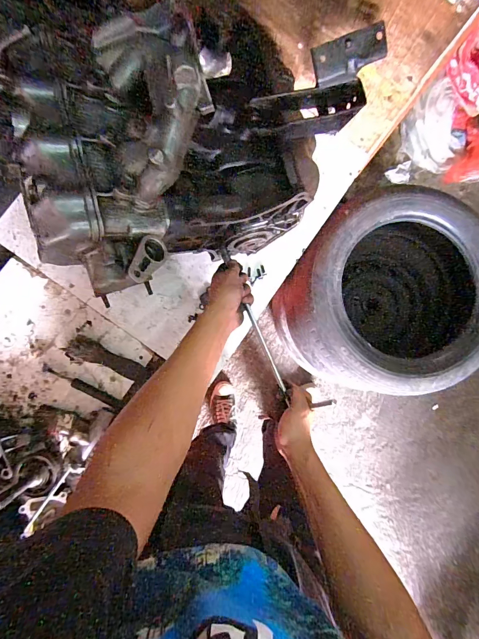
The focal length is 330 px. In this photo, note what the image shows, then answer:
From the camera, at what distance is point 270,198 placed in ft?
1.789

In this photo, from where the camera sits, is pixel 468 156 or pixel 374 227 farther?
pixel 468 156

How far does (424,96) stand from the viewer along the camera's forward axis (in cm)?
124.7

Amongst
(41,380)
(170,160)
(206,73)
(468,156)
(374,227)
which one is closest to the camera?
(170,160)

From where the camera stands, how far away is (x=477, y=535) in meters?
1.364

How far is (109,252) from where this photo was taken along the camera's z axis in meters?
0.432

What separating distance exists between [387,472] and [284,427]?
3.657 feet

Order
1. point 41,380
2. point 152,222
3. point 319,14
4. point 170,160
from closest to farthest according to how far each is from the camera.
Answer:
point 170,160
point 152,222
point 319,14
point 41,380

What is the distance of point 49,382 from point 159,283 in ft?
1.005

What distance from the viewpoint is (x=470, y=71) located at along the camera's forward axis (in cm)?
116.9

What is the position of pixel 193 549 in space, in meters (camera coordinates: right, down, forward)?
(-0.050, 0.252, 0.363)

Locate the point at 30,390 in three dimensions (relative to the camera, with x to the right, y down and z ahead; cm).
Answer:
(-43.4, 14.8, 68.7)

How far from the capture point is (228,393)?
4.341 feet

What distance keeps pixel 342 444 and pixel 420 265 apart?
781 millimetres

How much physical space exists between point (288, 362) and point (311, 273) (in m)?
0.564

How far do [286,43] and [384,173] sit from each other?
3.109ft

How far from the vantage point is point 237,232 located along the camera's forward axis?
1.822ft

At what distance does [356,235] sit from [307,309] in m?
0.236

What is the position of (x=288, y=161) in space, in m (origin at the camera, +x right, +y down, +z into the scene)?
(0.079, -0.255, 0.536)

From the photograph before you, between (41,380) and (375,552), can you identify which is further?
(41,380)

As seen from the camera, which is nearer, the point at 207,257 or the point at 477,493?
the point at 207,257

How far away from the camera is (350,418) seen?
1378 mm

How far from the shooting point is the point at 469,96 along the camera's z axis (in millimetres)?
1193
